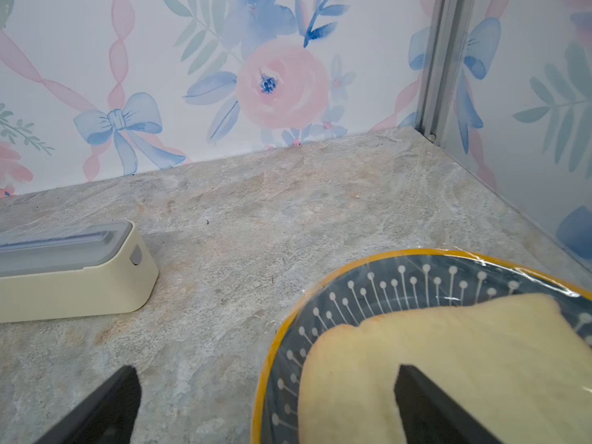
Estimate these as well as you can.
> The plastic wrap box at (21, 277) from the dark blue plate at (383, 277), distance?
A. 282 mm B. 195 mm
A
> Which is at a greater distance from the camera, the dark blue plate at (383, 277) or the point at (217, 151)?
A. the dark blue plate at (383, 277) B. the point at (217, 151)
B
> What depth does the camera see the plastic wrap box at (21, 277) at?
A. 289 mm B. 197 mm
B
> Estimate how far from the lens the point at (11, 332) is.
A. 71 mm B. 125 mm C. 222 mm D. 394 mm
C
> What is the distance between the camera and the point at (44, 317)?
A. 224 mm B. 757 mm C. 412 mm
A
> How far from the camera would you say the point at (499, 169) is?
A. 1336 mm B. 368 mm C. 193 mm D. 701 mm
B
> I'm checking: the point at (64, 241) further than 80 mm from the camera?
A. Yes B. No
A
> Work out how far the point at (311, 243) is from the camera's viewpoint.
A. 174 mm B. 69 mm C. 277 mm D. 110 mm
C
